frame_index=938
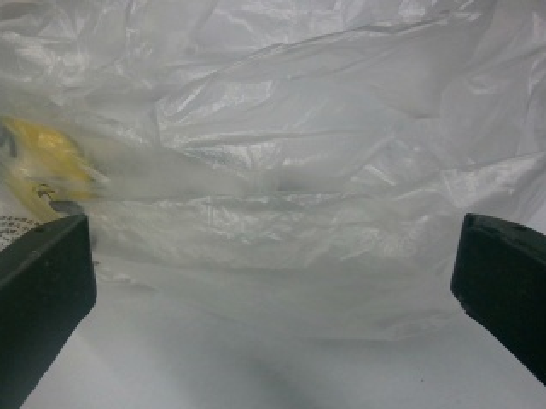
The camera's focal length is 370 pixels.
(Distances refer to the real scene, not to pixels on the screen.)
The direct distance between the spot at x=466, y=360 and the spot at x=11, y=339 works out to 17.4 centimeters.
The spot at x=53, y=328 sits 7.1 centimeters from the camera.
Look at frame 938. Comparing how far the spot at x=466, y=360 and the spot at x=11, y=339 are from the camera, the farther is the spot at x=466, y=360.
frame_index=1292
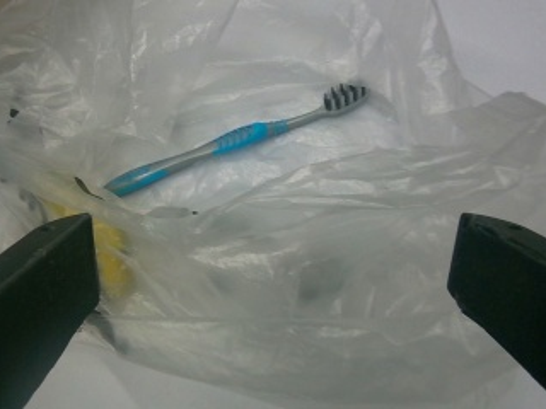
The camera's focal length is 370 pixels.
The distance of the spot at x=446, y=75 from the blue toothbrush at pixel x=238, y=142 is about 13.7 centimeters.
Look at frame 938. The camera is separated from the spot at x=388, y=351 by 16.9 centimeters.
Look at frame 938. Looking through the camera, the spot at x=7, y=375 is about 5.8 centimeters away.
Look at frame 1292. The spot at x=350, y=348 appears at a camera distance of 18.5 centimeters.
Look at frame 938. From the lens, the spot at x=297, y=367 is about 16.4 centimeters away.
